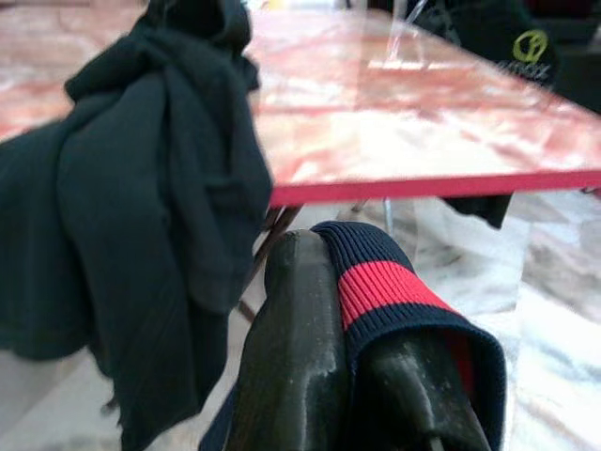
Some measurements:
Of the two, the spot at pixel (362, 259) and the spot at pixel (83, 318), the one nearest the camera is the spot at pixel (362, 259).
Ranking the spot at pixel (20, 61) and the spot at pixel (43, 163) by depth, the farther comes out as the spot at pixel (20, 61).
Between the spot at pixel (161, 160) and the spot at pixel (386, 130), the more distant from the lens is the spot at pixel (386, 130).
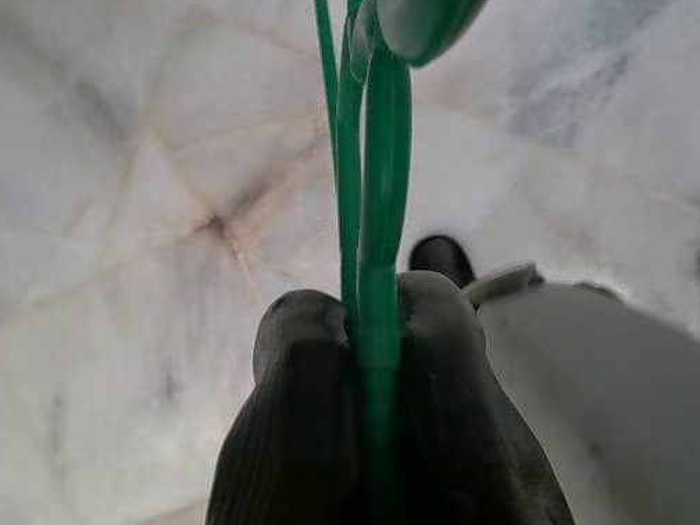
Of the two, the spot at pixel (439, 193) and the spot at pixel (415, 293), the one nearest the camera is the spot at pixel (415, 293).
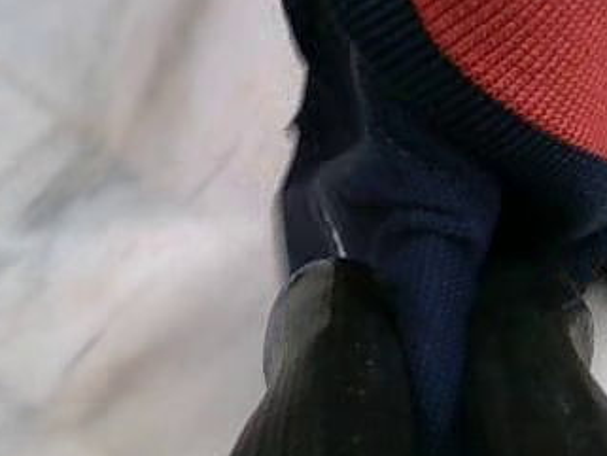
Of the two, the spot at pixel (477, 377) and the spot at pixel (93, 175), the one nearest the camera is the spot at pixel (477, 377).
